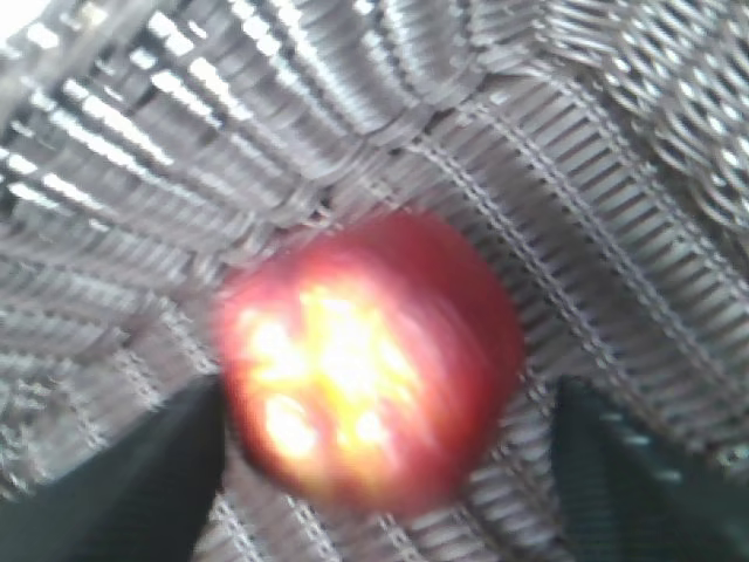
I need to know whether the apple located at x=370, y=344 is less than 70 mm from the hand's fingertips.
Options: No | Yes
Yes
